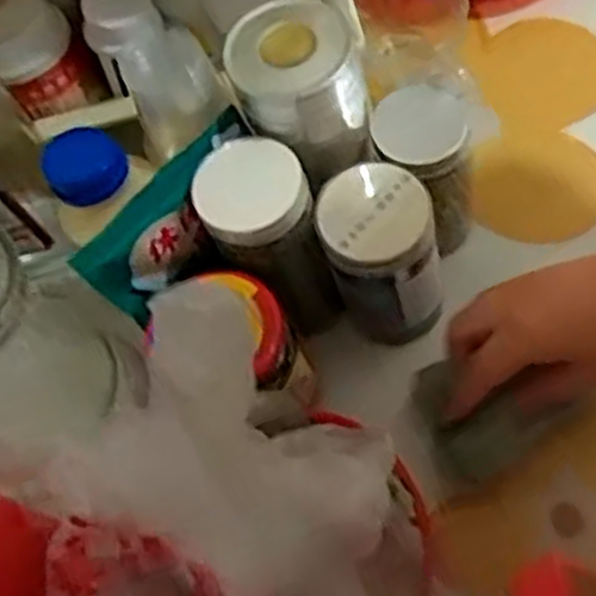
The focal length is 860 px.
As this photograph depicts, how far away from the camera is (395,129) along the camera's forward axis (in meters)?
0.481

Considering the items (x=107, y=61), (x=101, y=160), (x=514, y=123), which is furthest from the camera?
(x=514, y=123)

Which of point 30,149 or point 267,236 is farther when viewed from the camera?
point 30,149

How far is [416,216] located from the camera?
46.6 cm

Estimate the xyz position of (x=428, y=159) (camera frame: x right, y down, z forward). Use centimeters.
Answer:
(7.4, -7.9, 47.9)

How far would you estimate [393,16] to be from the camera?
629 millimetres

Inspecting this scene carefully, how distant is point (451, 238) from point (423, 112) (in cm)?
11.6

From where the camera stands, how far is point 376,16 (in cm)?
63.4

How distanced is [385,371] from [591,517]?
0.151 meters

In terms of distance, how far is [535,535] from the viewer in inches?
19.33

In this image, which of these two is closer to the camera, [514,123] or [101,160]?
[101,160]

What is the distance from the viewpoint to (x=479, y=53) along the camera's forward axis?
0.610 m

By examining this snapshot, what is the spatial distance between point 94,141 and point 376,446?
24.8cm

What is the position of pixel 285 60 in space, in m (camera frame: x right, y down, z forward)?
(-0.007, -0.125, 0.443)

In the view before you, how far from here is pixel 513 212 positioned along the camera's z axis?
581mm

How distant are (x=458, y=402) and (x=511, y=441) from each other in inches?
1.73

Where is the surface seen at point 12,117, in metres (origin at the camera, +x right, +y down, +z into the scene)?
(-0.159, -0.104, 0.506)

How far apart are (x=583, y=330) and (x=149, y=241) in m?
0.237

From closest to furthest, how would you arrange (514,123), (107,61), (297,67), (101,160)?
(297,67), (101,160), (107,61), (514,123)

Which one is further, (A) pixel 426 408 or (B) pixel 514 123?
(B) pixel 514 123

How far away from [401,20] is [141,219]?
0.917 feet

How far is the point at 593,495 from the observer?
494 millimetres

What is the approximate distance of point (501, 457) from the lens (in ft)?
1.642
